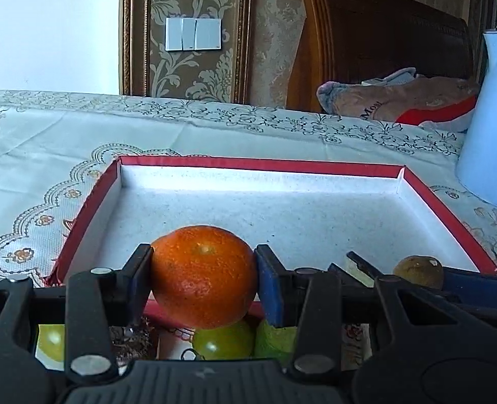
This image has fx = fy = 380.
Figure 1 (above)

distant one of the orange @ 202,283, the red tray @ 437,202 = red tray
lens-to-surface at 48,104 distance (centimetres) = 61.1
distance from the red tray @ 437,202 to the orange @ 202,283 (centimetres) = 30.0
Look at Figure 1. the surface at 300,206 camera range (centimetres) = 37.9
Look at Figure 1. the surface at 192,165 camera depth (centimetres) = 37.9
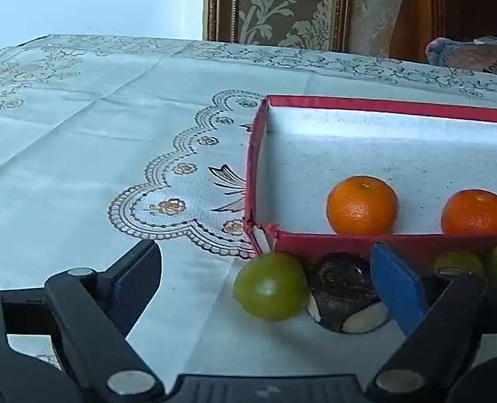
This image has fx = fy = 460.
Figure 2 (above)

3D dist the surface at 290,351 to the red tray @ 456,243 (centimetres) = 10.6
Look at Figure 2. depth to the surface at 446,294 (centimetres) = 8.8
